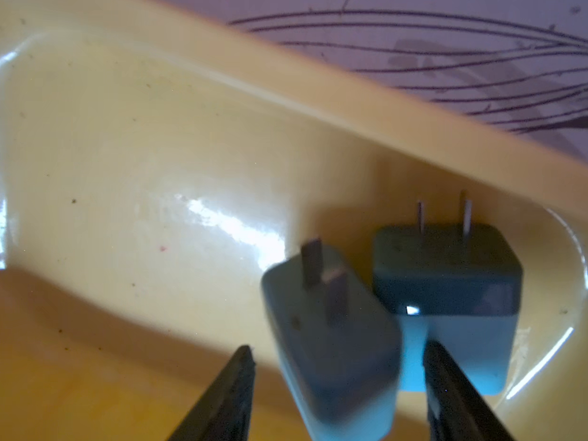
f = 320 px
Considering the plug at [448, 270] and the yellow tray at [122, 154], the one nearest the gripper tips turns out to be the plug.
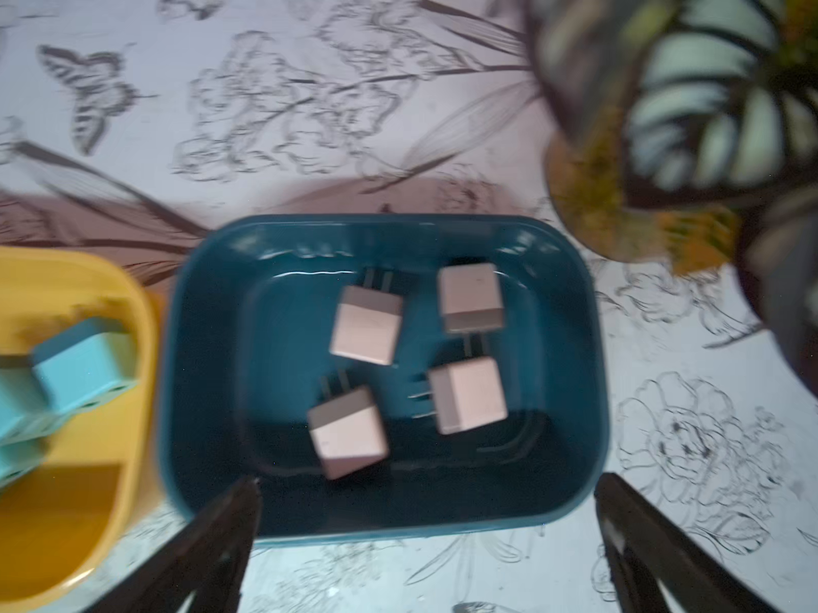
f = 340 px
Considering the blue tray at [512, 473] and the yellow tray at [24, 543], the one nearest the gripper tips turns out to be the blue tray.
